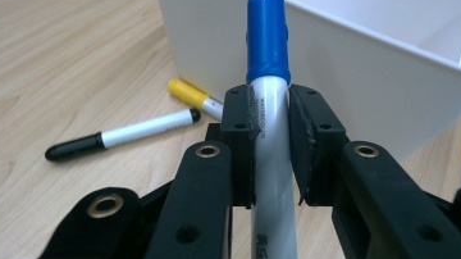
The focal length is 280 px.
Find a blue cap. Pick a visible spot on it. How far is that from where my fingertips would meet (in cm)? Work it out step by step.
Where the fingertips would meet: at (265, 107), depth ≈ 10.8 cm
Blue cap: at (268, 28), depth ≈ 11.2 cm
Ahead = object depth - fingertip depth = 11.2 - 10.8 = 0.4 cm
Right of the fingertips ≈ 0.1 cm
Down from the fingertips ≈ -3.2 cm
Total distance = √(ahead² + right² + down²) = √(0.4² + 0.1² + (-3.2)²) = 3.2 cm
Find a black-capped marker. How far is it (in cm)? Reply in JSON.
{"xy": [90, 144], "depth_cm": 24.1}
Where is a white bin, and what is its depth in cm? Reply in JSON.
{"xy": [386, 22], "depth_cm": 29.9}
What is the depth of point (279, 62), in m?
0.107
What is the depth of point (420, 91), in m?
0.151
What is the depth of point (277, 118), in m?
0.099
